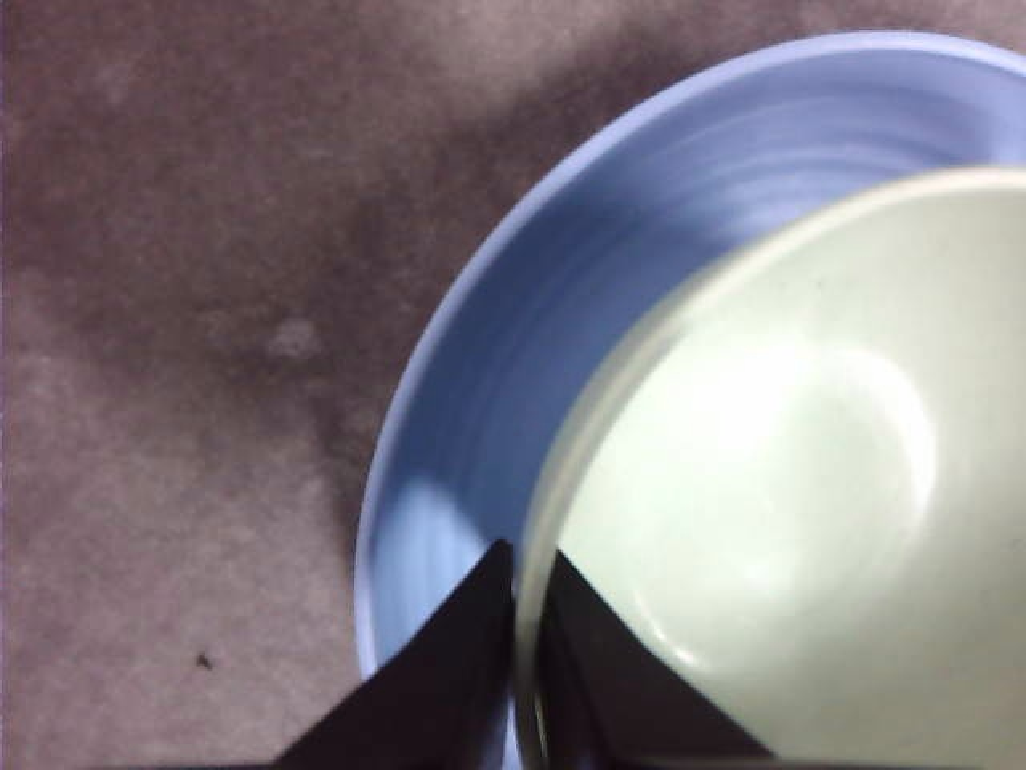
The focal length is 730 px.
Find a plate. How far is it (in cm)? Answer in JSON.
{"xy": [481, 385], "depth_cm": 15.0}
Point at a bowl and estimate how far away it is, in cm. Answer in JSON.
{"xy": [786, 480], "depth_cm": 16.3}
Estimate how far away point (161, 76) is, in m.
0.13
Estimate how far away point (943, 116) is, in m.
0.17
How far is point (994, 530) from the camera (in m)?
0.16
